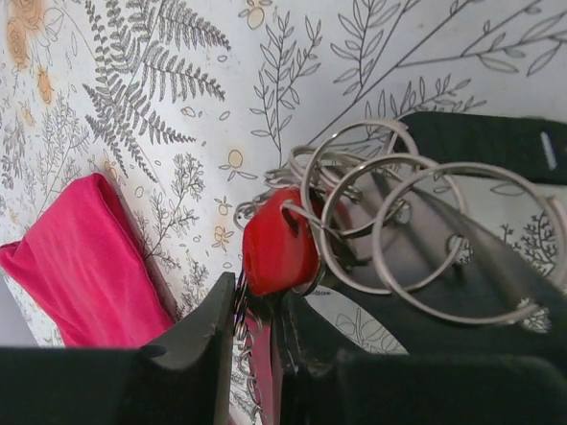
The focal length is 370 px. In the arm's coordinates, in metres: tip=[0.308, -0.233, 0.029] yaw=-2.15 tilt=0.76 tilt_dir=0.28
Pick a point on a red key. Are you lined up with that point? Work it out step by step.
Red key: pixel (280, 253)
Where the gripper would land if lowered straight down: (286, 259)
Error right in the image ~ 0.020 m
Error up in the image ~ 0.024 m
Image right, in the arm's axes = (cos(yaw), sin(yaw)) = (cos(-2.15), sin(-2.15)) = (-0.547, -0.837)
Image up, in the arm's axes = (-sin(yaw), cos(yaw)) = (0.837, -0.547)
Move = error right * image right + error up * image up = 0.020 * (-0.547, -0.837) + 0.024 * (0.837, -0.547) = (0.009, -0.030) m
New position = tip + move = (0.308, -0.233) + (0.009, -0.030) = (0.317, -0.263) m
Length of the move = sqrt(0.009**2 + (-0.030)**2) = 0.031 m
Lined up (within 0.02 m)? 0.031 >= 0.02, so no
